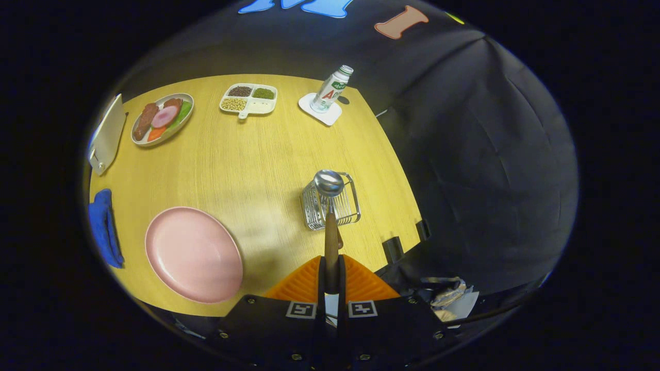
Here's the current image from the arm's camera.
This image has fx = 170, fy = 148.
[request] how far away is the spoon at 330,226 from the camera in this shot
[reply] ~15.3 cm
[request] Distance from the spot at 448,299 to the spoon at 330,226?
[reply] ~112.0 cm
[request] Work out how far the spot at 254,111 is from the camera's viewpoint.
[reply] ~36.5 cm
